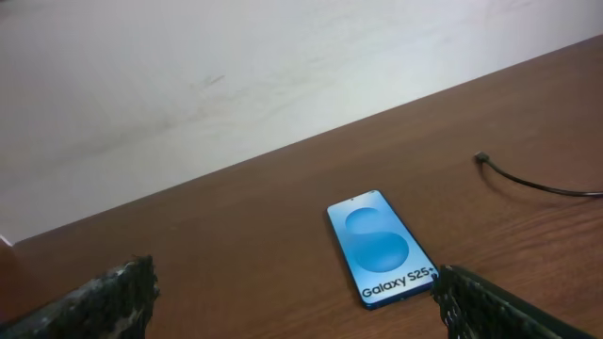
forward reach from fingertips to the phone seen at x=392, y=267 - 15 centimeters
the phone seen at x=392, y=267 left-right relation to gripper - right
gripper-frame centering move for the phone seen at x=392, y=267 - 9 centimeters right, 14 centimeters down
